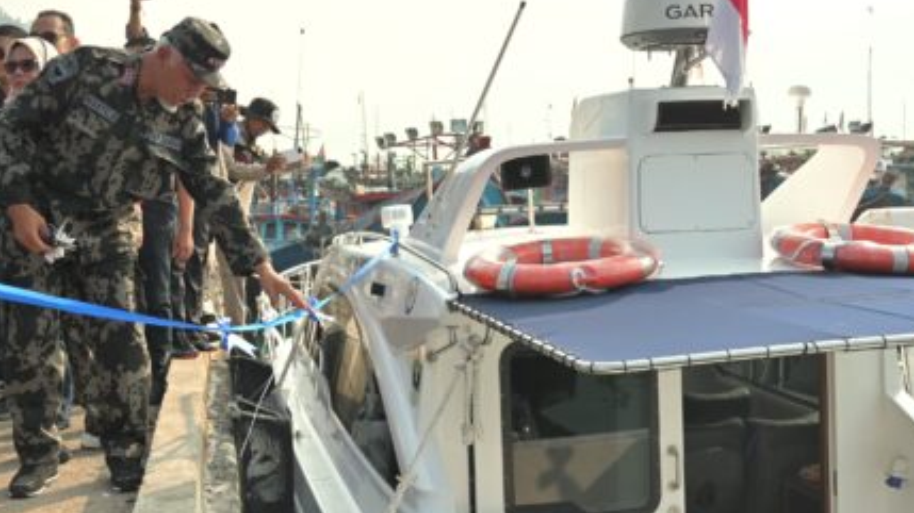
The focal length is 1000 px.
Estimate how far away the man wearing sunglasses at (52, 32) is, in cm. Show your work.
Edges: (36, 16), (79, 45)
Physical size ≈ 26.7 cm
Size in pixels = √((79 - 36)² + (45 - 16)²) = 52 px
Depth = focal length × physical size / size in pixels = 1000 × 26.7 / 52 = 513.5 cm
